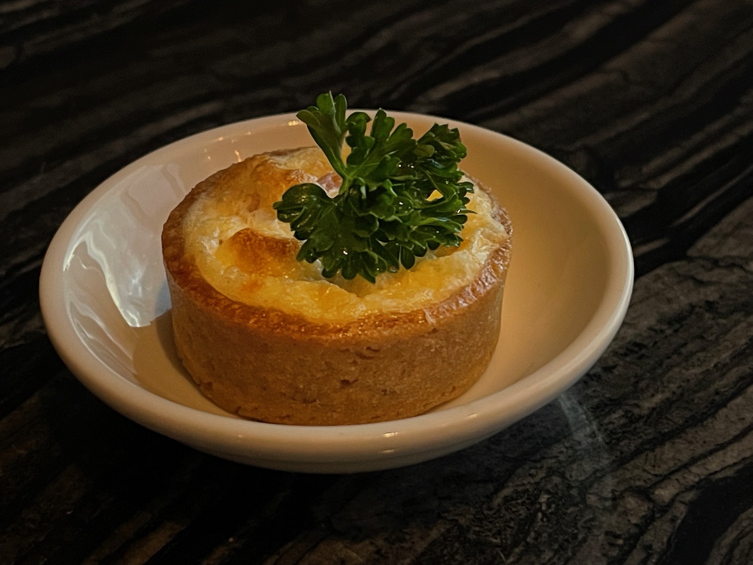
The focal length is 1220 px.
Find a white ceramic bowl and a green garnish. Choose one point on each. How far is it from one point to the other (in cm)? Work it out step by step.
White ceramic bowl: at (162, 392), depth: about 25.2 cm
Green garnish: at (376, 194), depth: about 23.7 cm
Difference across the image: about 6.0 cm
Depth difference = 25.2 - 23.7 = 1.5 cm
Straight-line distance = sqrt(difference across the image^2 + depth difference^2) = sqrt(6.0^2 + 1.5^2) = 6.2 cm
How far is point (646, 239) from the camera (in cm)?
31.8
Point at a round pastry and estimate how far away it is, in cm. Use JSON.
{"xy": [316, 316], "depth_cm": 23.1}
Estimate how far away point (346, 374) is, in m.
0.233
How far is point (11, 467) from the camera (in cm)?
24.5
